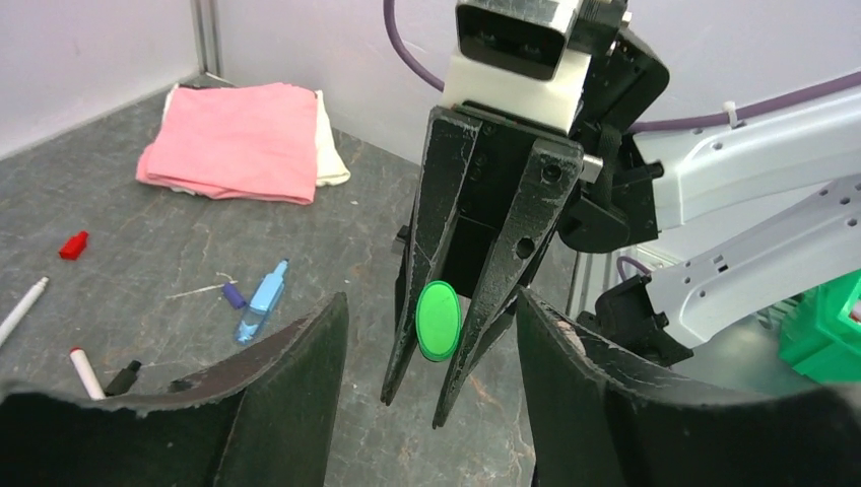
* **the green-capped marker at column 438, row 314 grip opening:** 15 millimeters
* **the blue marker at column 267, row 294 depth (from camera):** 472 millimeters
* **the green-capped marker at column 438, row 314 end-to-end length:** 27 millimeters
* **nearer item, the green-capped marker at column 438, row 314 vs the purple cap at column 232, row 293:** the green-capped marker
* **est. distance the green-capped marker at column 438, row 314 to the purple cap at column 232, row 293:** 387 millimeters
